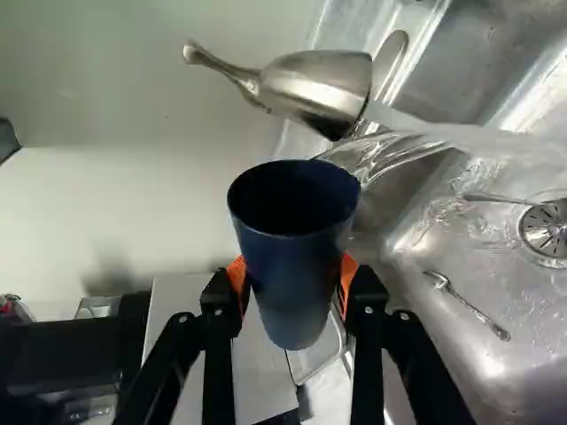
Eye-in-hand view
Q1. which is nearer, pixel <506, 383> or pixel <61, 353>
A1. Pixel <506, 383>.

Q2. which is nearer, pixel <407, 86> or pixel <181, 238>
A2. Pixel <407, 86>.

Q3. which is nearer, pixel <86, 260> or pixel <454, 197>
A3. Pixel <454, 197>.

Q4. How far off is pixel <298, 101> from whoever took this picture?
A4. 5.4 in.

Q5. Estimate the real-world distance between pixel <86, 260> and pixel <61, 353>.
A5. 8.6 in.

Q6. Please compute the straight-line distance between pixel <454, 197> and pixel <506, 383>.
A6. 12.1 in.

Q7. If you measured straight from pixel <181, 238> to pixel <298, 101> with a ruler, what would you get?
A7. 21.1 in.

